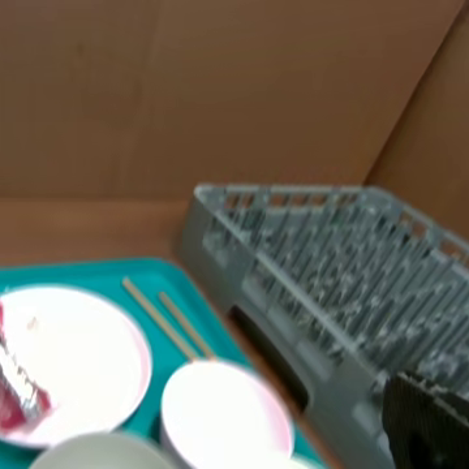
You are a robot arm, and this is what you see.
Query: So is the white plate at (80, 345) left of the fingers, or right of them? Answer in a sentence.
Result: To bring the tool in line with the white plate at (80, 345), nudge it left.
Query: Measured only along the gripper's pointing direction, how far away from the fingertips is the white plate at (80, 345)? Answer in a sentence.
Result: Projected onto the approach axis, the distance from the fingertips to the white plate at (80, 345) comes to 27.0cm.
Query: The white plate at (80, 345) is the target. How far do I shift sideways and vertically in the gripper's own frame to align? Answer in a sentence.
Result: The alignment correction needed for the white plate at (80, 345) in the gripper's frame is 10.7cm to the left and 22.1cm down.
